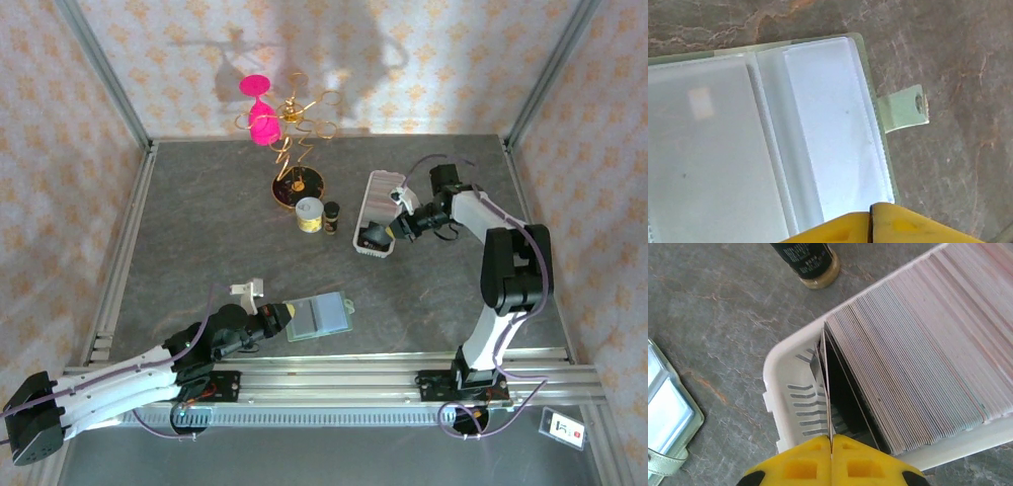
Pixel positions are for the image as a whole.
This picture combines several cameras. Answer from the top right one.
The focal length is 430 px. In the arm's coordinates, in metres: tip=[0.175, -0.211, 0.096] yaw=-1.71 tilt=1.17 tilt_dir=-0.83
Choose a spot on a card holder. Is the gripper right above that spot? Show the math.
Card holder: pixel (691, 166)
Going straight down, the gripper lands at: (677, 226)
Gap right in the picture ≈ 0.001 m
Gap up in the picture ≈ 0.018 m
Picture right, in the arm's axes = (cos(yaw), sin(yaw)) = (cos(-1.71), sin(-1.71)) = (-0.139, -0.990)
Picture up, in the arm's axes = (-sin(yaw), cos(yaw)) = (0.990, -0.139)
Move = gap right * picture right + gap up * picture up = 0.001 * (-0.139, -0.990) + 0.018 * (0.990, -0.139) = (0.018, -0.003) m
Target = tip + move = (0.175, -0.211) + (0.018, -0.003) = (0.193, -0.214) m
Distance to move = sqrt(0.018^2 + (-0.003)^2) = 0.018 m
Lined up (within 0.02 m)? 0.018 < 0.02, so yes
